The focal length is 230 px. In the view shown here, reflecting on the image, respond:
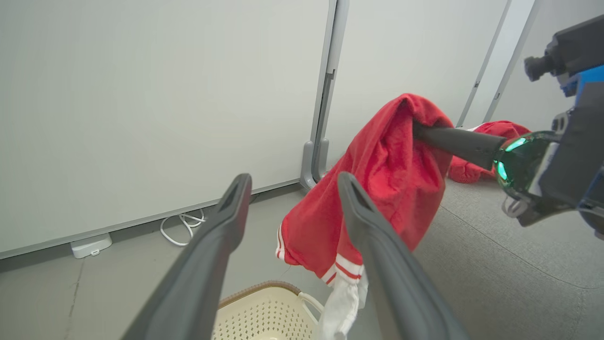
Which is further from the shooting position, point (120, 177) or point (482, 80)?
point (482, 80)

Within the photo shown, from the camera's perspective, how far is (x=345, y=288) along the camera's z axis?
0.188m

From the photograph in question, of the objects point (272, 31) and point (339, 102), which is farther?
point (339, 102)

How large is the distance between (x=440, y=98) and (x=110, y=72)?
1.362 meters

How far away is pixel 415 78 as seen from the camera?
1.027 meters

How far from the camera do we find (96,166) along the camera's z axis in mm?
540

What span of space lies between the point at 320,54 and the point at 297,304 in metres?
0.696

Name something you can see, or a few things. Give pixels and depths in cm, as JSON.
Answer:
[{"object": "green light", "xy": [507, 163], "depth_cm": 13.6}]

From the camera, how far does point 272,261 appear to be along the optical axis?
66.9cm

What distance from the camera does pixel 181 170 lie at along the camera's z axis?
65.9 cm

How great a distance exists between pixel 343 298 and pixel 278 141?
652 mm

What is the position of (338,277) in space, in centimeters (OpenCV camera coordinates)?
(3.1, 9.8, 19.5)

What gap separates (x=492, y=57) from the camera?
1.238 m

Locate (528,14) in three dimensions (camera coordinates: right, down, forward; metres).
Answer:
(1.123, -0.741, 1.065)

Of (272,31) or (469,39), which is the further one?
(469,39)

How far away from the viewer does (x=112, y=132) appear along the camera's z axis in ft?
1.735

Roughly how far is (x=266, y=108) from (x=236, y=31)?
0.736 feet

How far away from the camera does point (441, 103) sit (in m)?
1.226
